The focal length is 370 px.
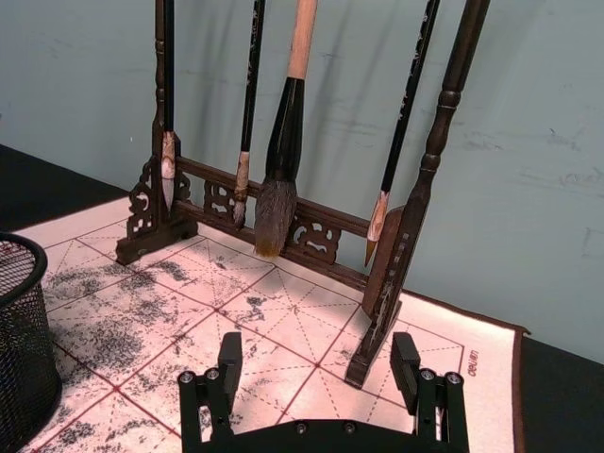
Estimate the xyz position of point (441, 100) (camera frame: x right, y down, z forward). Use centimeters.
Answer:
(8.8, -7.9, 23.0)

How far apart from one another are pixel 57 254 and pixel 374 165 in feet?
1.09

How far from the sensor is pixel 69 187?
51.9 centimetres

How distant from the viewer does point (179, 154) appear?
1.193 ft

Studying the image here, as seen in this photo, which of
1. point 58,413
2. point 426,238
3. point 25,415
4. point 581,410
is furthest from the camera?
point 426,238

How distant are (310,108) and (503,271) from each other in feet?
0.84

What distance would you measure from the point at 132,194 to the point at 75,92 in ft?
0.98

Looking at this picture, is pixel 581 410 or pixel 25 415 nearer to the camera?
pixel 25 415

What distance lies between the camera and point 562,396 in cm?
29.1

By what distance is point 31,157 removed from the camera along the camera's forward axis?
24.15 inches

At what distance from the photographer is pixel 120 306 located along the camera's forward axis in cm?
31.3

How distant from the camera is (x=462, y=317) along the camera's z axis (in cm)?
36.9

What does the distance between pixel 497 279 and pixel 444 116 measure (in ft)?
0.69

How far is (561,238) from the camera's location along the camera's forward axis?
332 mm

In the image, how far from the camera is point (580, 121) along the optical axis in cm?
30.1

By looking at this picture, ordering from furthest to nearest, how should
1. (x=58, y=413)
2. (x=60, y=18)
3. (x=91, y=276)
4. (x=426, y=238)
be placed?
1. (x=60, y=18)
2. (x=426, y=238)
3. (x=91, y=276)
4. (x=58, y=413)

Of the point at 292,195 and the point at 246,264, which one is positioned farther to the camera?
the point at 246,264

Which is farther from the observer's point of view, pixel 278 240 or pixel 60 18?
pixel 60 18

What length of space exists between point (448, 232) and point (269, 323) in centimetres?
19.9

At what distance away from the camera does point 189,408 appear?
4.90 inches

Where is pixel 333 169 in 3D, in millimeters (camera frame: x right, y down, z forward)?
(37, -62, 404)

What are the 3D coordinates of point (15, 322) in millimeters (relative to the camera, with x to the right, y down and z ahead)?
(-139, 47, 180)
